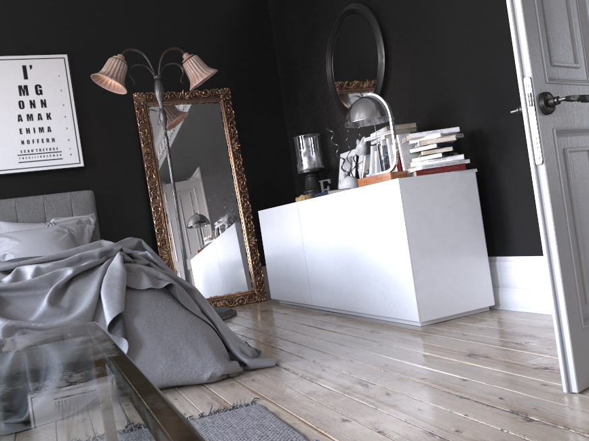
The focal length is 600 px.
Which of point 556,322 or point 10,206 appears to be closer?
point 556,322

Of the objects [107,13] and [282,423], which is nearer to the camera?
[282,423]

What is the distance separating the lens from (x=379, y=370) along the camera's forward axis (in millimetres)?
2711

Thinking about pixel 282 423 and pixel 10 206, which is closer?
pixel 282 423

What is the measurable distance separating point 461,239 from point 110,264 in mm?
2027

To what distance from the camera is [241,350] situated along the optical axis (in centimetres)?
331

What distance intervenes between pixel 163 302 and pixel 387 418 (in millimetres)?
1422

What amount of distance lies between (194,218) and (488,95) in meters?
3.14

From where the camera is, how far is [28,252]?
4.63m

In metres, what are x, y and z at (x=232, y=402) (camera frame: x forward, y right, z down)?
(2.53, -0.26, 0.77)

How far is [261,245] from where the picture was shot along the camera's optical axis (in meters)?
6.24

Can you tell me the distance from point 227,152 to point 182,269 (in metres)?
1.27

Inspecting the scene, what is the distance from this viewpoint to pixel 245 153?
6234 millimetres

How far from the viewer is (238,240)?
19.6 feet

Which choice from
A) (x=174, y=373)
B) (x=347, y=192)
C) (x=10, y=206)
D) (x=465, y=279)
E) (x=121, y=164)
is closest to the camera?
(x=174, y=373)

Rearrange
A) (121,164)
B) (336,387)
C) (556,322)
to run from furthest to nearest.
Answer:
(121,164), (336,387), (556,322)

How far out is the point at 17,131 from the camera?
534 centimetres

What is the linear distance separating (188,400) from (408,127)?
93.8 inches

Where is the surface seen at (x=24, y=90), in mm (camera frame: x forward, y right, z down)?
(5388, -2432, -1175)

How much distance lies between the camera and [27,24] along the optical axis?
5.48 metres

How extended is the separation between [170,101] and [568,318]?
4657 millimetres

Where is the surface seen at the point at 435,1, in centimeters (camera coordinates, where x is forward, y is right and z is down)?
(398, 92, -143)

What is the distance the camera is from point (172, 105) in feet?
19.4
